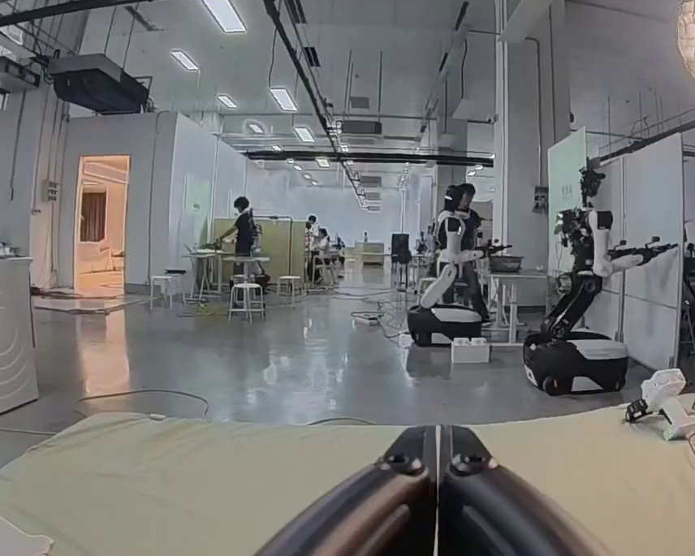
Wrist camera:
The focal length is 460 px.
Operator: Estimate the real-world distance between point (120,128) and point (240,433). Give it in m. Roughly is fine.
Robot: 7.2 metres
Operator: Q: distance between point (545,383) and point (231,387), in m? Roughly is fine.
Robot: 2.1 metres
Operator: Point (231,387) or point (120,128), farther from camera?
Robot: Point (120,128)
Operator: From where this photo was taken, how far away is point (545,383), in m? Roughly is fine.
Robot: 2.8 metres
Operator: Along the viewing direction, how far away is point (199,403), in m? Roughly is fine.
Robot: 2.8 metres
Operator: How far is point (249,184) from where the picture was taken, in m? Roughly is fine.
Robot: 7.6 metres
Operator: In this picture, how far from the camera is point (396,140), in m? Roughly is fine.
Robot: 7.7 metres
